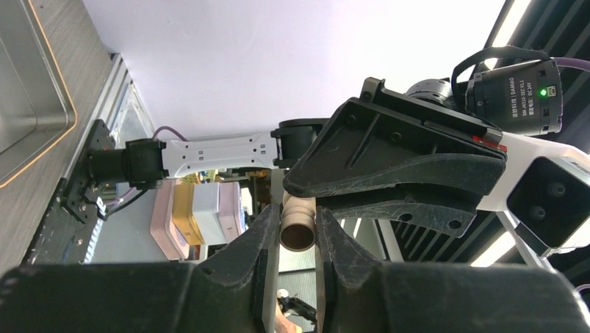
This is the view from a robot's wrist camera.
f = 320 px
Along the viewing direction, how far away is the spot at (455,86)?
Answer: 27.6 cm.
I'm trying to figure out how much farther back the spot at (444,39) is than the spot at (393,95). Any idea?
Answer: 61.9 cm.
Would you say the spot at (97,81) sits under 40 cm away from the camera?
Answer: No.
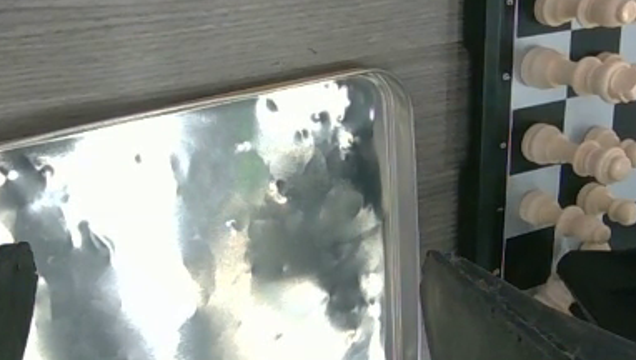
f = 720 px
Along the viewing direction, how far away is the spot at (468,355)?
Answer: 12.3 cm.
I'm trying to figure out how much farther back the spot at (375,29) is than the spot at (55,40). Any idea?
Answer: 6.3 cm.
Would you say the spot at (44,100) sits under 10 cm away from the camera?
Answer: No.
